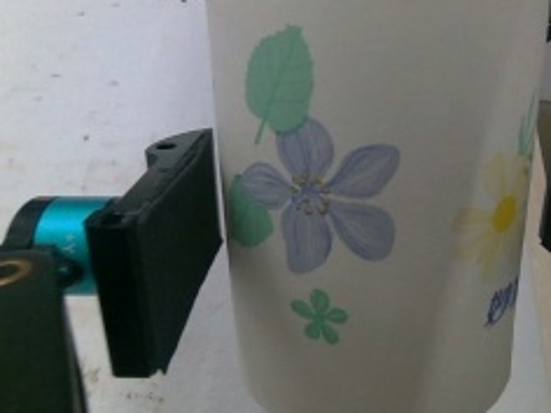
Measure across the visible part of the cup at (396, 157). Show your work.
Real size ≈ 5.4 cm
Endpoints: (218, 157), (531, 157)
Apparent size = 531 - 218 = 313 px
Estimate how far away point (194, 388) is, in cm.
18.7
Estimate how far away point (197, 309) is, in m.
0.200
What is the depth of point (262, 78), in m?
0.079
